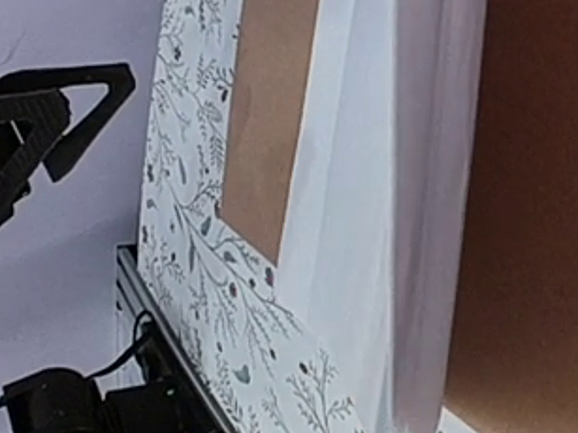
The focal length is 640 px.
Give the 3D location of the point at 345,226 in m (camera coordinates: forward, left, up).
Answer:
(0.314, -0.028, -0.005)

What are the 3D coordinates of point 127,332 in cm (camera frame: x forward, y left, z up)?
(69.9, 18.3, -12.9)

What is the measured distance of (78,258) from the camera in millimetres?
672

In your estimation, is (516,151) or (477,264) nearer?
(516,151)

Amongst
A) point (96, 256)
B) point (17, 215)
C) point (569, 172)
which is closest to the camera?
point (569, 172)

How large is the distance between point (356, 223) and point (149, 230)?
32.7 cm

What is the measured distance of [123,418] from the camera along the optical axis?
0.498m

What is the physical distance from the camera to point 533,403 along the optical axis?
215mm

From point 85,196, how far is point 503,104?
505 mm

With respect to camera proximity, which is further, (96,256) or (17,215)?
(96,256)

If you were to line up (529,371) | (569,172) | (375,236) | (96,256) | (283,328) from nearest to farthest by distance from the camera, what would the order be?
1. (569,172)
2. (529,371)
3. (375,236)
4. (283,328)
5. (96,256)

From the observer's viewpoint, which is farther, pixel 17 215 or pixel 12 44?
pixel 17 215

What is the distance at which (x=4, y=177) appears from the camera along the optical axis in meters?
0.246

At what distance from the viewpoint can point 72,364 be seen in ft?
2.406

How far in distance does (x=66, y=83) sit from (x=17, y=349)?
0.461m

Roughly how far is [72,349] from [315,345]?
0.472 meters

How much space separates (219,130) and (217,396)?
0.662 ft

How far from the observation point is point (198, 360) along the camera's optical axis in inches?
20.08

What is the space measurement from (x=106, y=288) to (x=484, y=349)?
554mm

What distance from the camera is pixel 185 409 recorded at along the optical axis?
516 millimetres

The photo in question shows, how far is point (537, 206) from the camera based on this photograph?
0.206 m

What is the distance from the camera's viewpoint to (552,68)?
196 mm

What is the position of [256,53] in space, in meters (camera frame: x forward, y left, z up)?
(0.381, 0.021, 0.098)
